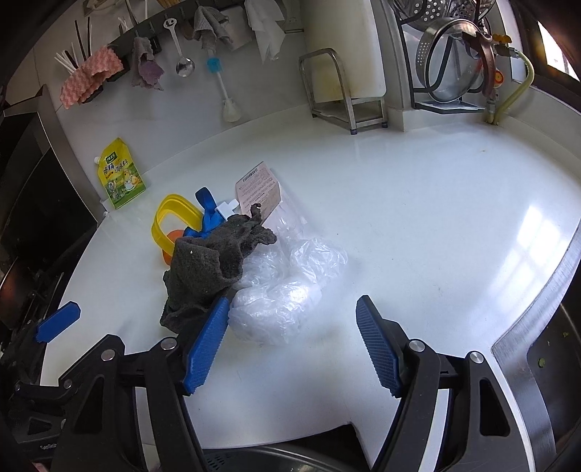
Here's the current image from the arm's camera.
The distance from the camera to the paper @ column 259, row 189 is 10.2 inches.
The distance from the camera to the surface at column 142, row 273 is 9.1 inches.
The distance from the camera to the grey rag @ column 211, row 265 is 4.3 inches.
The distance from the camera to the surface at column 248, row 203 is 10.0 inches.
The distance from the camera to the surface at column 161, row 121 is 16.8 inches.
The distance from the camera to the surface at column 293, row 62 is 16.1 inches.
